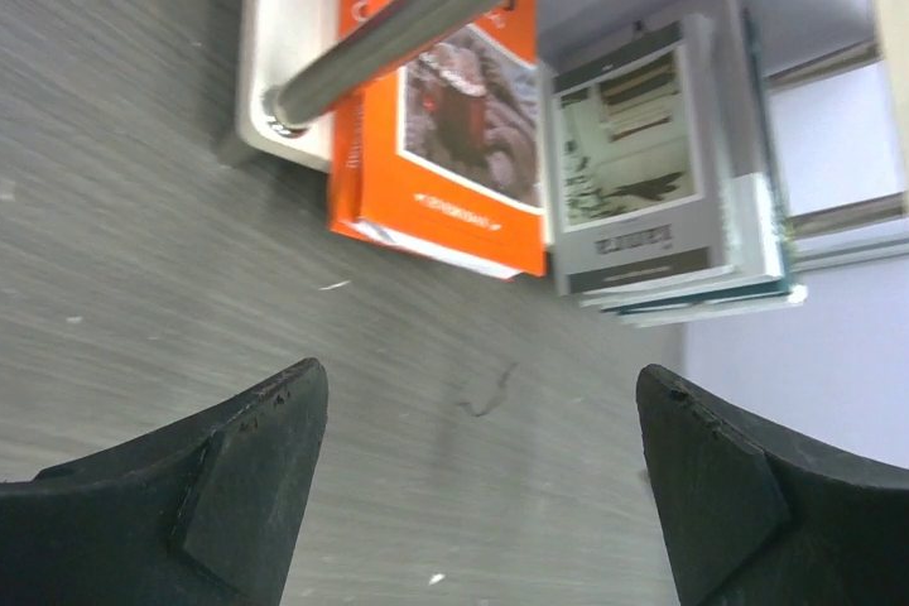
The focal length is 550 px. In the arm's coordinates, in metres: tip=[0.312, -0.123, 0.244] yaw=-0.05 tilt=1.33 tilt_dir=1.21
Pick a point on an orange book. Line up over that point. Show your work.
Orange book: at (439, 139)
Going straight down, the gripper lands at: (148, 421)
Error right in the image ≈ 0.109 m
Error up in the image ≈ 0.188 m
Image right, in the arm's axes = (cos(yaw), sin(yaw)) = (cos(-0.05), sin(-0.05)) = (0.999, -0.050)
Image up, in the arm's axes = (-sin(yaw), cos(yaw)) = (0.050, 0.999)
Move = error right × image right + error up × image up = 0.109 × (0.999, -0.050) + 0.188 × (0.050, 0.999) = (0.118, 0.182) m
Target = tip + move = (0.312, -0.123) + (0.118, 0.182) = (0.430, 0.059) m
Distance to move = √(0.118² + 0.182²) = 0.217 m
Lined up to begin with (within 0.02 m)? 0.217 ≥ 0.02, so no
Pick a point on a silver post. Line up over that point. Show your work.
Silver post: at (409, 24)
Going straight down, the gripper lands at: (148, 421)
Error right in the image ≈ 0.010 m
Error up in the image ≈ 0.159 m
Image right, in the arm's axes = (cos(yaw), sin(yaw)) = (cos(-0.05), sin(-0.05)) = (0.999, -0.050)
Image up, in the arm's axes = (-sin(yaw), cos(yaw)) = (0.050, 0.999)
Move = error right × image right + error up × image up = 0.010 × (0.999, -0.050) + 0.159 × (0.050, 0.999) = (0.018, 0.158) m
Target = tip + move = (0.312, -0.123) + (0.018, 0.158) = (0.330, 0.035) m
Distance to move = √(0.018² + 0.158²) = 0.159 m
Lined up to begin with (within 0.02 m)? 0.159 ≥ 0.02, so no
